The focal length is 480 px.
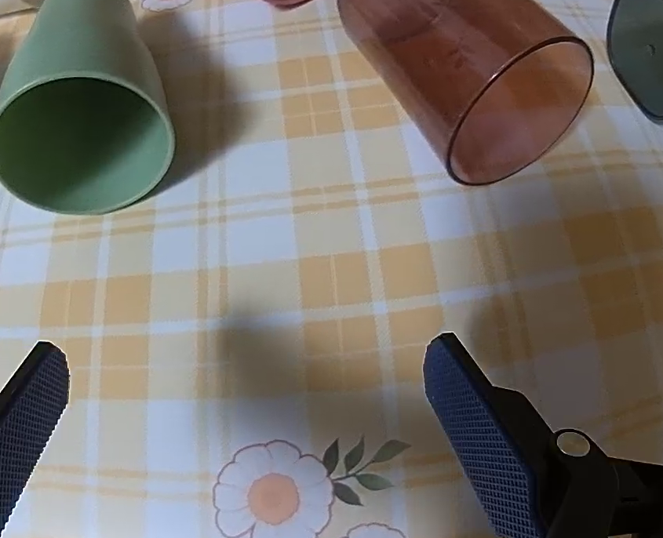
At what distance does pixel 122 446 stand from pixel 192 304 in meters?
0.059

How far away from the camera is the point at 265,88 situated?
8.28 inches

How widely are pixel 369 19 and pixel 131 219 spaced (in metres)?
0.126

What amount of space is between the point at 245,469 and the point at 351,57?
0.183 m

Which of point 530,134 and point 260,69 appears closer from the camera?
point 530,134

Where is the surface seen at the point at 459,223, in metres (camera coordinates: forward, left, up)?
(0.181, -0.049, 0.017)

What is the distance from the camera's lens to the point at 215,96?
21.0cm

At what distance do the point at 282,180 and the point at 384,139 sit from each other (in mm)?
47

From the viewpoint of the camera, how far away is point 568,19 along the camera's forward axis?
22.6 centimetres

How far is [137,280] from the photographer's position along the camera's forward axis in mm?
176

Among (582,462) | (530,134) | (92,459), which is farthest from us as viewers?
(530,134)

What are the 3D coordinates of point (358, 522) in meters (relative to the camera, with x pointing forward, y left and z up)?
(0.142, -0.012, -0.082)

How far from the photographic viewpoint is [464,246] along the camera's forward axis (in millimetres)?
177

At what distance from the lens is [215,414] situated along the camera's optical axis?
6.16 inches

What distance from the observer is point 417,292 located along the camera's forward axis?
0.562ft

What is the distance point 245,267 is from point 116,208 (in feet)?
0.202

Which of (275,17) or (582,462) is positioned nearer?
(582,462)

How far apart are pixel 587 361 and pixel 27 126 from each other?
0.773 feet

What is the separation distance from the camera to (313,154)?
0.195 m

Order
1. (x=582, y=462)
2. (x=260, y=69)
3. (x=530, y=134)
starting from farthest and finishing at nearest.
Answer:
(x=260, y=69) > (x=530, y=134) > (x=582, y=462)

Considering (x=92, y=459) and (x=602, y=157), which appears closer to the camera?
(x=92, y=459)

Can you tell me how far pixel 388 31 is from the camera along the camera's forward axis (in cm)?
16.4

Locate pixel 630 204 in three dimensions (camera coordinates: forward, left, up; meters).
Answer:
(0.181, -0.131, 0.024)
